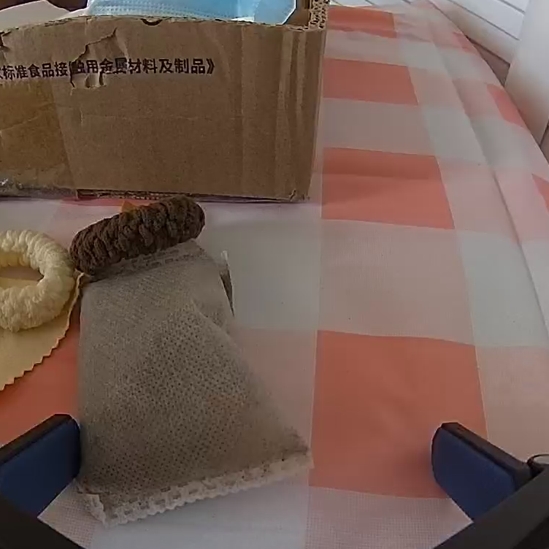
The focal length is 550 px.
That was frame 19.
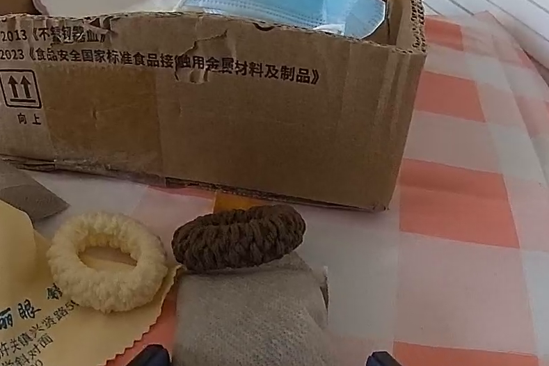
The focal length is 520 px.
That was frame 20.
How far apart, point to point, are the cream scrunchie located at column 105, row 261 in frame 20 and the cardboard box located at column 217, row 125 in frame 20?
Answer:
The distance of the cream scrunchie located at column 105, row 261 in frame 20 from the cardboard box located at column 217, row 125 in frame 20 is about 6.8 cm.
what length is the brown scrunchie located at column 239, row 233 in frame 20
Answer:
Judging from the image, the brown scrunchie located at column 239, row 233 in frame 20 is about 4.7 cm long.
